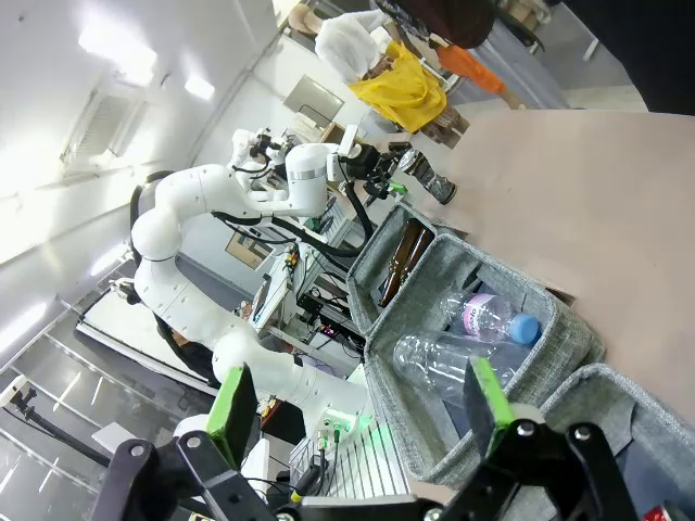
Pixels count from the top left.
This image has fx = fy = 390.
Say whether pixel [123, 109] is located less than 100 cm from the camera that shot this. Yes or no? No.
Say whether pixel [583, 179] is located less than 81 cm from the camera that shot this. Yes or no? Yes.
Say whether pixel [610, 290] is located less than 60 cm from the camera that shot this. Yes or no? Yes.
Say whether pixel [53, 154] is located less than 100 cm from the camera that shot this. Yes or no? No.
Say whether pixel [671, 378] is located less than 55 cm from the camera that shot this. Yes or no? Yes.
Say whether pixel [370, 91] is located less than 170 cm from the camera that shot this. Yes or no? No.
